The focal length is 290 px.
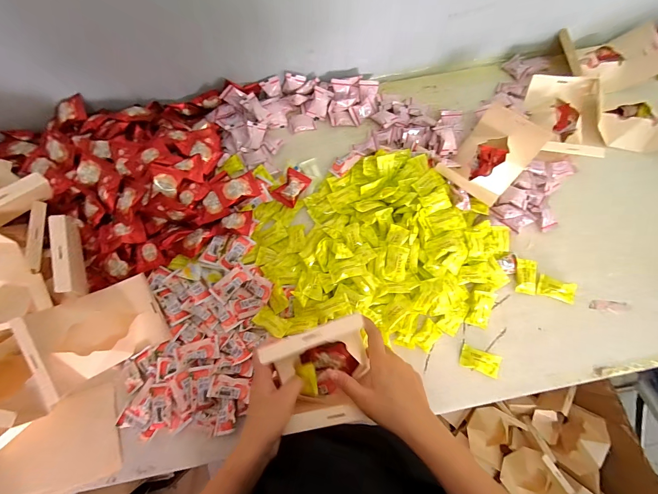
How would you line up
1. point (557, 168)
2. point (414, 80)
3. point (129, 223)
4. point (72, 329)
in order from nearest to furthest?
point (72, 329) < point (129, 223) < point (557, 168) < point (414, 80)

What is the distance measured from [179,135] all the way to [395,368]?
549 millimetres

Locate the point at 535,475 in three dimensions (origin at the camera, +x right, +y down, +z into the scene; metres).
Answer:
(0.619, 0.686, 0.879)

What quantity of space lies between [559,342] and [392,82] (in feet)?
2.076

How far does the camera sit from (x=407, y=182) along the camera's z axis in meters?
0.576

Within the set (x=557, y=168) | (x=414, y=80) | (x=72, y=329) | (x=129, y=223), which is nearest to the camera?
(x=72, y=329)

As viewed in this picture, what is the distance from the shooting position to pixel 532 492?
0.915 m

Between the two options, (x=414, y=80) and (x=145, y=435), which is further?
(x=414, y=80)

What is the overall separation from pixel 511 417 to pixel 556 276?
644 mm

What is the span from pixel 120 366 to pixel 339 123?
627 mm

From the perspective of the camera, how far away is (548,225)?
22.64 inches

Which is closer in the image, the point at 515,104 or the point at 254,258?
the point at 254,258

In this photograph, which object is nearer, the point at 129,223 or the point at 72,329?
the point at 72,329

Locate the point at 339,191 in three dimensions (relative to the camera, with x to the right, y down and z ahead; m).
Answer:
(0.020, -0.112, 0.595)

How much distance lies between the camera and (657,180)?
1.902 feet

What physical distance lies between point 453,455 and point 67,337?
0.543 metres

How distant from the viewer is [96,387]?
0.491m

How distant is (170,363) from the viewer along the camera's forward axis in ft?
1.652

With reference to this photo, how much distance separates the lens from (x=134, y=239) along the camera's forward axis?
545 millimetres

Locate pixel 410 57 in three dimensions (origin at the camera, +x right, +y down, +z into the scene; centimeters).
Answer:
(17.8, -41.5, 64.3)

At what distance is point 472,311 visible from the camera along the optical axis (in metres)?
0.532

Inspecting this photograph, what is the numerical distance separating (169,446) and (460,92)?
91.2cm

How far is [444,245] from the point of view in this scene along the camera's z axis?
0.534 meters
